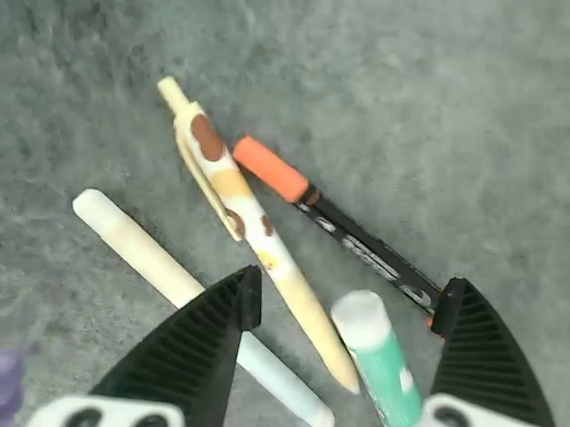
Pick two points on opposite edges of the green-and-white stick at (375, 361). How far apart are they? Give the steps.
Physical size ≈ 1.8 cm
Opposite edges: (359, 370), (401, 350)
Size in the image = sqrt((401 - 359)^2 + (370 - 350)^2) = 47 px
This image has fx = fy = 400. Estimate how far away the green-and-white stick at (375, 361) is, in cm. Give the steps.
Depth = focal length * physical size / size in the image = 400 * 1.8 / 47 = 15.3 cm
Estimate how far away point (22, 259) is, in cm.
15.0
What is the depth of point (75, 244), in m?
0.15
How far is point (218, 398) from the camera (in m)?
0.09
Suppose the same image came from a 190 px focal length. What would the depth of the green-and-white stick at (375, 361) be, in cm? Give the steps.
Depth = focal length * physical size / size in the image = 190 * 1.8 / 47 = 7.3 cm
